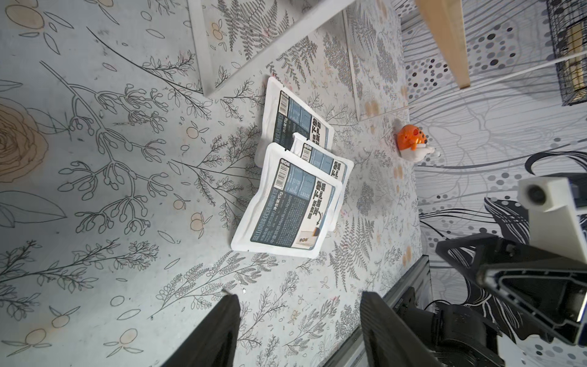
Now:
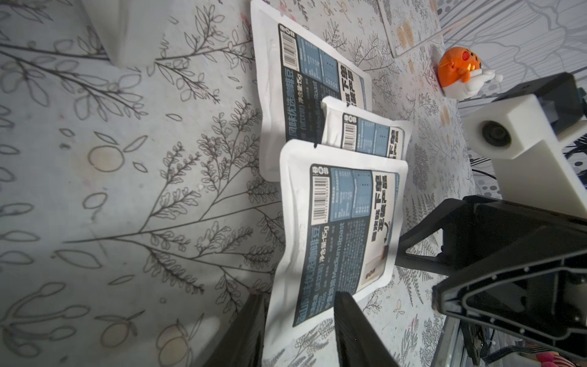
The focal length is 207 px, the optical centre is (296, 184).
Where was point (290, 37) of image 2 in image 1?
[285, 98]
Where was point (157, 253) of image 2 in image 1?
[200, 179]
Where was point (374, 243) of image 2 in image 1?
[309, 220]
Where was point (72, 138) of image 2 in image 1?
[183, 121]
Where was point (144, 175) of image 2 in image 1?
[203, 144]
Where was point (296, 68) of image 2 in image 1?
[285, 114]
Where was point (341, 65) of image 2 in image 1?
[314, 118]
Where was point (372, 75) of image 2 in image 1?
[336, 128]
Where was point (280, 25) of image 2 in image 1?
[281, 91]
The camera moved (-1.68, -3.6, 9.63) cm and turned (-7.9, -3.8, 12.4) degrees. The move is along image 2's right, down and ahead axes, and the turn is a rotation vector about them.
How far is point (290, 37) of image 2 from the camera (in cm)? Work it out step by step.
In image 1: (285, 98)
Lens distortion: small, but non-square pixels can throw off triangulation
Depth by eye ≈ 12.9 cm
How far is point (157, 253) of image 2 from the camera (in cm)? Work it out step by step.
In image 1: (200, 179)
Lens distortion: small
Without the rotation = (200, 179) rotated by (7.9, 3.8, -12.4) degrees = (214, 170)
Shift in y = 170 - 253 = -83 px
Pixels from centre = 170 - 184 = -14 px
Depth = (focal length · move down - pixels from centre · move ahead) / shift = (207 · (-3.6) - (-14) · 9.63) / (-83) = (-745.2 - (-134.82)) / (-83) = -610.38 / (-83) = 7.4 cm
